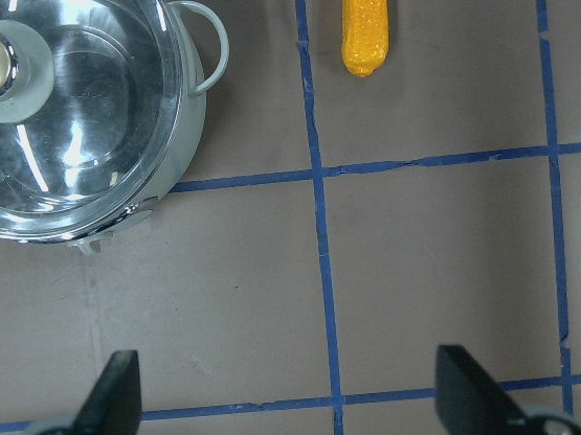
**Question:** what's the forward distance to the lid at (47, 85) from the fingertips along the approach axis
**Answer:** 18.5 cm.

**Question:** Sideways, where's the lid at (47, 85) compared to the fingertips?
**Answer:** 15.1 cm to the left.

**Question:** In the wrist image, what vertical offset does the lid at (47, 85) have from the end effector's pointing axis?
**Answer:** 11.0 cm up.

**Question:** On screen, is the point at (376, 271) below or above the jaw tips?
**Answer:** Above.

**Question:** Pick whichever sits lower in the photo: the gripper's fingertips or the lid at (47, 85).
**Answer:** The gripper's fingertips.

